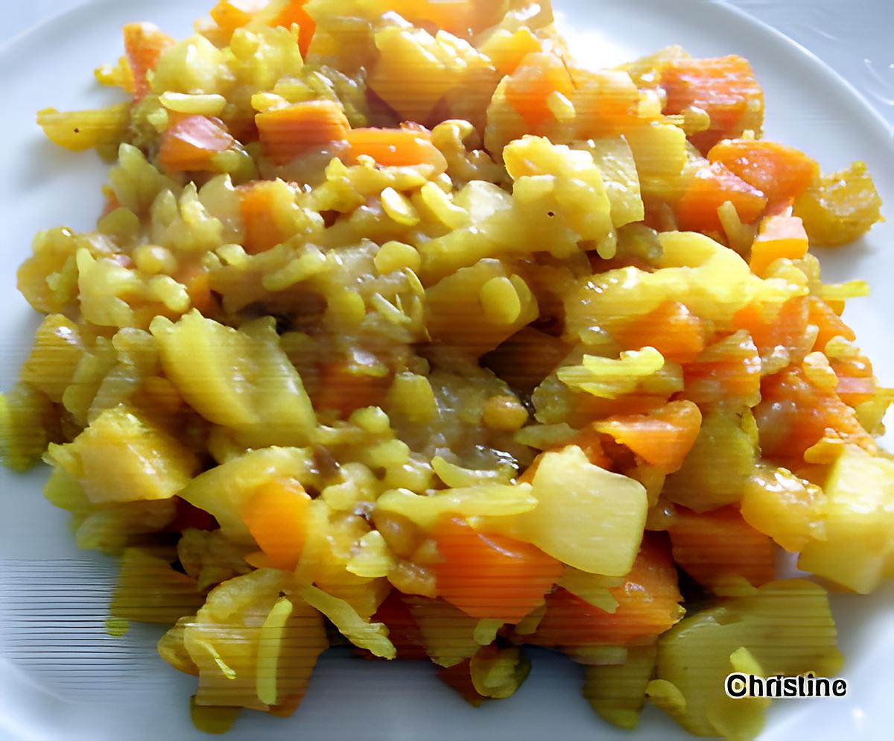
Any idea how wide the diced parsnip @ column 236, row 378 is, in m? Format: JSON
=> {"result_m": 0.014}
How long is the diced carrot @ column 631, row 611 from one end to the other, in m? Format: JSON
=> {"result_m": 0.020}
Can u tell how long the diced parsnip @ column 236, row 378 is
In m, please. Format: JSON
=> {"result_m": 0.024}
